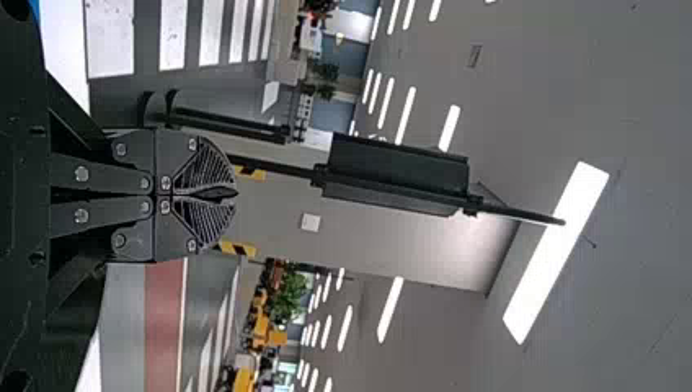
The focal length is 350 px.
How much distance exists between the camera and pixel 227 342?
7.48 meters

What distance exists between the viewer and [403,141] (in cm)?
634.1

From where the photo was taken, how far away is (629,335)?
1.62m

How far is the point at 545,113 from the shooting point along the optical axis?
254.1 centimetres

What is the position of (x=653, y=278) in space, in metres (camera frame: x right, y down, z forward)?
(1.374, 0.379, 1.568)

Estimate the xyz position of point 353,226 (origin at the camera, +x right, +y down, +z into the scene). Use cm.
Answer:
(4.7, 23.0, 253.8)

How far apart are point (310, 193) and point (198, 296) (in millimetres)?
2874

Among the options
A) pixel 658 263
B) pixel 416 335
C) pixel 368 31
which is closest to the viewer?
pixel 658 263

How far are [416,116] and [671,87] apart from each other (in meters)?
4.21

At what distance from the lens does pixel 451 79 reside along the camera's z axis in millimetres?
4551

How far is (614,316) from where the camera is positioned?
1.71 meters

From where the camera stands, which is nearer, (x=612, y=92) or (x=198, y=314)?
(x=612, y=92)

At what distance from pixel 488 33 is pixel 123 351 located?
444.6 cm

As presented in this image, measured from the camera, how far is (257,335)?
928.1 cm

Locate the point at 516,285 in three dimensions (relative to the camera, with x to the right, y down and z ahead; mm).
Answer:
(1206, 647, 2497)

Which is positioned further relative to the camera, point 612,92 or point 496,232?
point 496,232

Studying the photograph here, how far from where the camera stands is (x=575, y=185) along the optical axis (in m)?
2.13

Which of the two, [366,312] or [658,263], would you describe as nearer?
[658,263]

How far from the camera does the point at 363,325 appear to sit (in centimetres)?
667.2

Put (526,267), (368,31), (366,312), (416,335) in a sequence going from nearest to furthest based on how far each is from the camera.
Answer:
1. (526,267)
2. (416,335)
3. (366,312)
4. (368,31)

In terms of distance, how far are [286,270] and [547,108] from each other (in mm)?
8990

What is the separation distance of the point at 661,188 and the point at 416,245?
1428mm

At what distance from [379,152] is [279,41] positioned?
564.7cm
